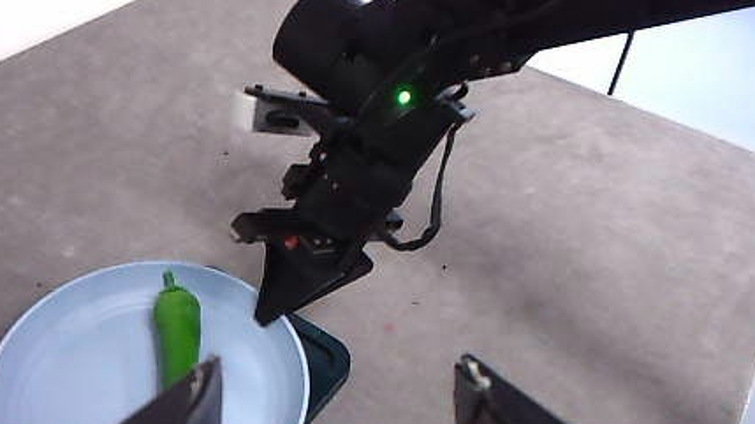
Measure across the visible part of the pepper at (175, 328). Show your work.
True span ≈ 3.3 cm
Edges: (153, 328), (199, 328)
Apparent span = 199 − 153 = 46 px
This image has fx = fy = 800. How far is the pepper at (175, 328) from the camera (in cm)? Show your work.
Distance = focal length × true span ÷ apparent span = 800 × 3.3 ÷ 46 = 57.4 cm
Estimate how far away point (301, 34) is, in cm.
44.0
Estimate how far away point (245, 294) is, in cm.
59.5
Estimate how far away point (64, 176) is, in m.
0.73
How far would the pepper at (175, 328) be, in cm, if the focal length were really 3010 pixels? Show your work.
Distance = focal length × true span ÷ apparent span = 3010 × 3.3 ÷ 46 = 215.9 cm
